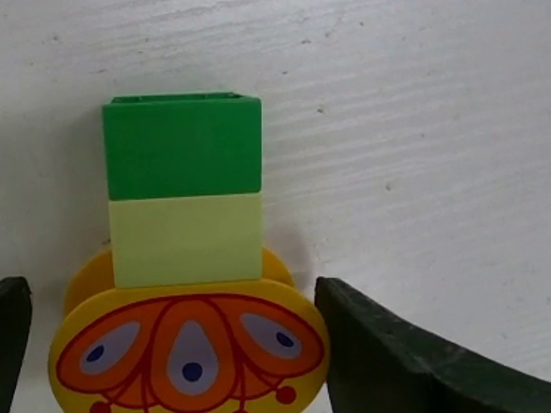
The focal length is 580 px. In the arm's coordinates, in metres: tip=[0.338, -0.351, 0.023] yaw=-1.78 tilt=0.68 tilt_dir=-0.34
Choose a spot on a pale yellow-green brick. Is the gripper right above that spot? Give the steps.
Pale yellow-green brick: pixel (178, 240)
Where the gripper would land: (168, 289)
Error right in the picture ≈ 0.001 m
Error up in the picture ≈ 0.019 m
Picture right, in the arm's axes = (cos(yaw), sin(yaw)) = (cos(-1.78), sin(-1.78)) = (-0.208, -0.978)
Picture up, in the arm's axes = (-sin(yaw), cos(yaw)) = (0.978, -0.208)
Move = error right × picture right + error up × picture up = 0.001 × (-0.208, -0.978) + 0.019 × (0.978, -0.208) = (0.018, -0.005) m
New position = tip + move = (0.338, -0.351) + (0.018, -0.005) = (0.356, -0.356) m
Length of the move = √(0.018² + (-0.005)²) = 0.019 m
Lined up (within 0.02 m)? 0.019 < 0.02, so yes
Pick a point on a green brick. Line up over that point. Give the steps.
Green brick: pixel (175, 144)
Where the gripper would land: (168, 289)
Error right in the picture ≈ 0.001 m
Error up in the picture ≈ 0.039 m
Picture right, in the arm's axes = (cos(yaw), sin(yaw)) = (cos(-1.78), sin(-1.78)) = (-0.208, -0.978)
Picture up, in the arm's axes = (-sin(yaw), cos(yaw)) = (0.978, -0.208)
Move = error right × picture right + error up × picture up = 0.001 × (-0.208, -0.978) + 0.039 × (0.978, -0.208) = (0.038, -0.009) m
New position = tip + move = (0.338, -0.351) + (0.038, -0.009) = (0.376, -0.360) m
Length of the move = √(0.038² + (-0.009)²) = 0.039 m
Lined up to begin with (within 0.02 m)? 0.039 ≥ 0.02, so no
